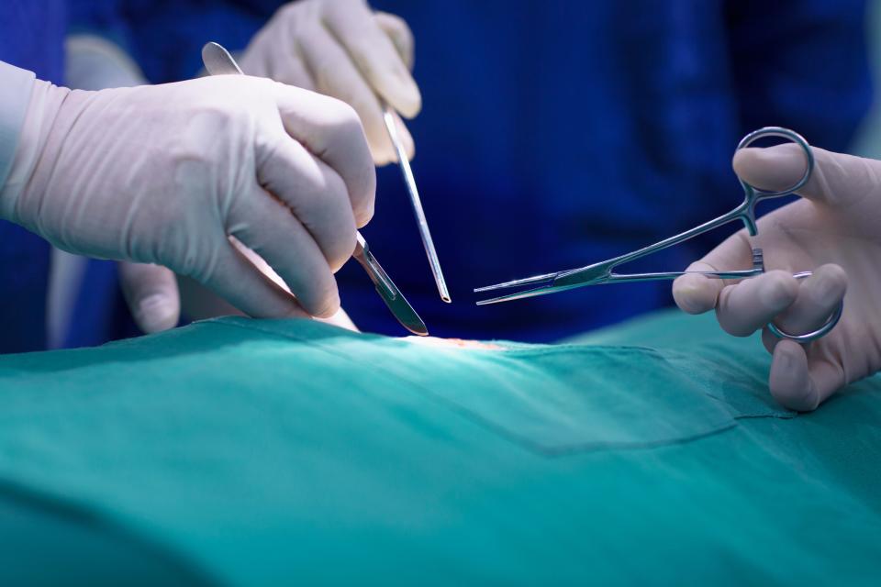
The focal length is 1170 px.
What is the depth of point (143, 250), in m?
0.453
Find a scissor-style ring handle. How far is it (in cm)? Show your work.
Position in the image: (814, 333)
Edges: (777, 337), (843, 303)
Apparent size = √((843 - 777)² + (337 - 303)²) = 74 px
Real size ≈ 3.0 cm
Distance from the camera = focal length × real size / apparent size = 1170 × 3.0 / 74 = 47.4 cm
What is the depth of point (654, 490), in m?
0.376
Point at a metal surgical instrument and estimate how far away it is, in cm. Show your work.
Position in the image: (739, 212)
Edges: (477, 303), (808, 179)
Apparent size = √((808 - 477)² + (303 - 179)²) = 353 px
Real size ≈ 14.6 cm
Distance from the camera = focal length × real size / apparent size = 1170 × 14.6 / 353 = 48.4 cm
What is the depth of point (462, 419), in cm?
38.1
